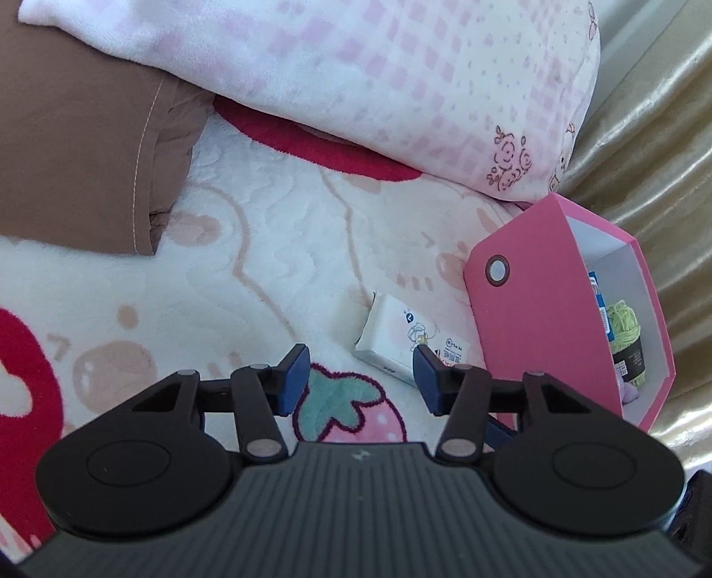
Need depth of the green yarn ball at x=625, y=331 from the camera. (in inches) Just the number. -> 11.8
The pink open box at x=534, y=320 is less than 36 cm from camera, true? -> yes
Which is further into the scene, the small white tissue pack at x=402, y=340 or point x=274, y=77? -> small white tissue pack at x=402, y=340
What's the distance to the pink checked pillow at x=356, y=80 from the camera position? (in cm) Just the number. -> 17.9
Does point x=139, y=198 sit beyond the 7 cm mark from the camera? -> yes
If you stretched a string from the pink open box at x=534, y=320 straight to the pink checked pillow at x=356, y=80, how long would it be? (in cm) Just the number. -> 20.5
